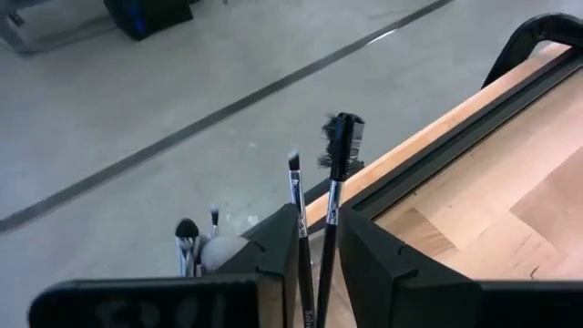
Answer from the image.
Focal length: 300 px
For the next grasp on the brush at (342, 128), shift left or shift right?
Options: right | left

right

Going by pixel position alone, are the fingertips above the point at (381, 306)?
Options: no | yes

yes

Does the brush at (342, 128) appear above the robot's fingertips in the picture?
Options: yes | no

yes

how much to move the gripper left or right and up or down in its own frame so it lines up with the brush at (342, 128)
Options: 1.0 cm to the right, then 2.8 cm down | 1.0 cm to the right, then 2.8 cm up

1.0 cm to the right, then 2.8 cm up

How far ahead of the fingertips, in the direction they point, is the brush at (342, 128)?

2.5 cm

